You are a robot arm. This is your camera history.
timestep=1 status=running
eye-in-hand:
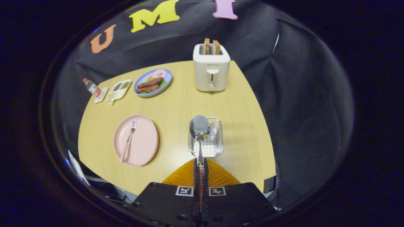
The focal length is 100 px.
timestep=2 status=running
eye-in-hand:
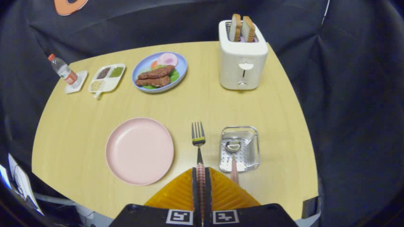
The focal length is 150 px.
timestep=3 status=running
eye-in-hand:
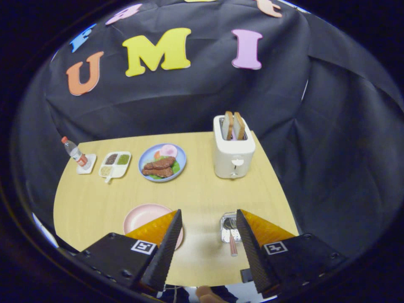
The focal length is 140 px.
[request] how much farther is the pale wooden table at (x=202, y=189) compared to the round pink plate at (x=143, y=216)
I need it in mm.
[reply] 96 mm
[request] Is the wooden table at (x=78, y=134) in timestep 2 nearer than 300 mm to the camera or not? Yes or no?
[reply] no
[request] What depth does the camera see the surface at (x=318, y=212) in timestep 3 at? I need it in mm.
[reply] 564 mm
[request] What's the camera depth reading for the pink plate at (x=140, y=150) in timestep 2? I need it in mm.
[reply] 381 mm
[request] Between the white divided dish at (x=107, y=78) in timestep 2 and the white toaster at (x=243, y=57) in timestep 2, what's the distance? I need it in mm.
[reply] 512 mm
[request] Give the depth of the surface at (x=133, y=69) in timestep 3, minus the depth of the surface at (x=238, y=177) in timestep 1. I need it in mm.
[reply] 265 mm
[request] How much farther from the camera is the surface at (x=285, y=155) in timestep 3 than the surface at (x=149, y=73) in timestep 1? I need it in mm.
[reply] 452 mm
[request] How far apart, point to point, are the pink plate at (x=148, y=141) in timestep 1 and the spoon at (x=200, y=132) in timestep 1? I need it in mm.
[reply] 226 mm
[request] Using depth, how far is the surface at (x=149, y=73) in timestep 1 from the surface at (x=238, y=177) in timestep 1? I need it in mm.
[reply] 657 mm
